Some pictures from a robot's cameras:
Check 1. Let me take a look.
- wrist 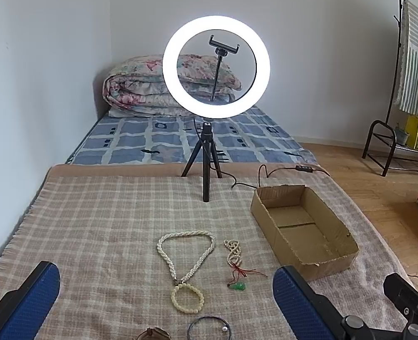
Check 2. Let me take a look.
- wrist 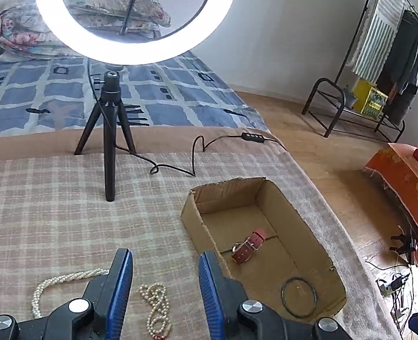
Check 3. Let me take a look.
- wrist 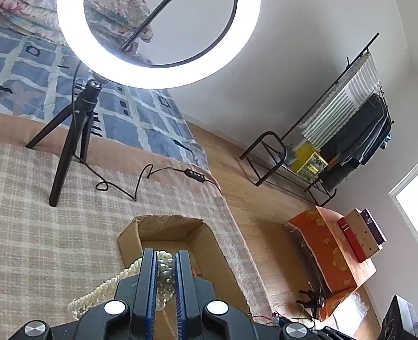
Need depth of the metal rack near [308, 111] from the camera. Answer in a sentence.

The metal rack near [308, 111] is at a depth of 1951mm.

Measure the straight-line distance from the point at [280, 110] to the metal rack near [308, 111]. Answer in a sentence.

The vector from the point at [280, 110] to the metal rack near [308, 111] has a length of 398mm.

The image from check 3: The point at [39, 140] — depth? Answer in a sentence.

The camera sees the point at [39, 140] at a depth of 395mm.

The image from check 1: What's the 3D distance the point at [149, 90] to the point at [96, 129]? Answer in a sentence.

The real-world distance between the point at [149, 90] and the point at [96, 129] is approximately 348mm.

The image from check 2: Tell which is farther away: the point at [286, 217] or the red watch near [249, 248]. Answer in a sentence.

Checking the point at [286, 217] against the red watch near [249, 248], the farther from the camera turns out to be the point at [286, 217].

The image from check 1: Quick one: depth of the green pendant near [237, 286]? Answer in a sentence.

In camera coordinates, the green pendant near [237, 286] has a depth of 443mm.

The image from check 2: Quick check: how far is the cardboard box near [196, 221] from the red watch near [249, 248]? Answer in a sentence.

Measured point to point, the cardboard box near [196, 221] and the red watch near [249, 248] are 84mm apart.

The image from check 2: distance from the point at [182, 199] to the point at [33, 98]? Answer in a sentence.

The direct distance between the point at [182, 199] and the point at [33, 98] works out to 537mm.

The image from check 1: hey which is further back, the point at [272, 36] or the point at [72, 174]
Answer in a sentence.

Of the point at [272, 36] and the point at [72, 174], the one sitting further away is the point at [272, 36].

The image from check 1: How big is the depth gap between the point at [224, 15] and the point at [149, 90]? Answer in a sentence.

The additional distance from the camera to the point at [224, 15], beyond the point at [149, 90], is 293mm.

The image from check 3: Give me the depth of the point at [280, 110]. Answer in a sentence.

The z-distance from the camera to the point at [280, 110] is 2314mm.

